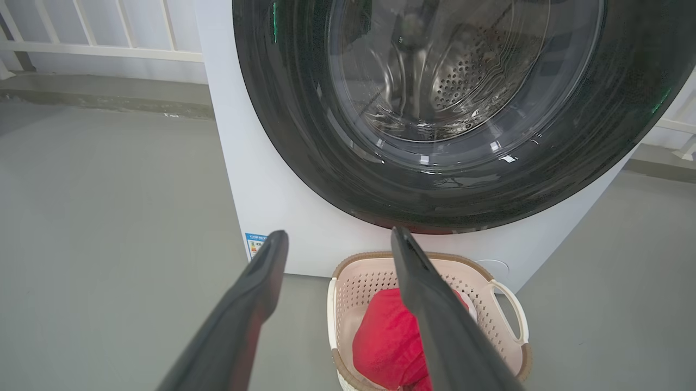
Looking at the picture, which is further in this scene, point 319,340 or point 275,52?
point 319,340

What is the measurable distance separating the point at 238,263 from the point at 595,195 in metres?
0.626

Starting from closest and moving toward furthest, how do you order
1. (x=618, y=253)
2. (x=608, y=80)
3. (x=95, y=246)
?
(x=608, y=80) < (x=95, y=246) < (x=618, y=253)

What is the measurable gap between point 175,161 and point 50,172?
296 mm

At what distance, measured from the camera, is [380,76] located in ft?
1.106

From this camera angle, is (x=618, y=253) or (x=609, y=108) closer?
(x=609, y=108)

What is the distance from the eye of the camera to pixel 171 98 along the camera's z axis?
90.1cm

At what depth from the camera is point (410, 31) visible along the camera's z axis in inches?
11.91

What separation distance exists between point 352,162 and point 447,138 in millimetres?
140

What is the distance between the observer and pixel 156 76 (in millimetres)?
951

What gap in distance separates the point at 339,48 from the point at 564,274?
707 millimetres

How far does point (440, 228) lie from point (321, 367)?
0.288 metres

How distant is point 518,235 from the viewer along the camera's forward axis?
0.447 metres

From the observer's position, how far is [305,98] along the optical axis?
1.026 feet

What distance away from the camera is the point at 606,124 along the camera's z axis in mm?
293

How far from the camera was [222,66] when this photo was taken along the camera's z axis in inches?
12.05

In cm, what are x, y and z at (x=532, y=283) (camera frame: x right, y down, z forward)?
(41.5, 20.9, 58.1)

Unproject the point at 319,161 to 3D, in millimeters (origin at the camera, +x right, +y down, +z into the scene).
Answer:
(-34, -37, 352)

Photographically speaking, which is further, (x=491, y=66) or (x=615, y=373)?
(x=615, y=373)

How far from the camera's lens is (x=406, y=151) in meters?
0.387

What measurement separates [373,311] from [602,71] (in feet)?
1.315

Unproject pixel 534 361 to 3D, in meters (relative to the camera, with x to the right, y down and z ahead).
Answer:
(0.331, 0.300, 0.450)

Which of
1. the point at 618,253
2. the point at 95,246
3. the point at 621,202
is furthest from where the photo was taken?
the point at 621,202
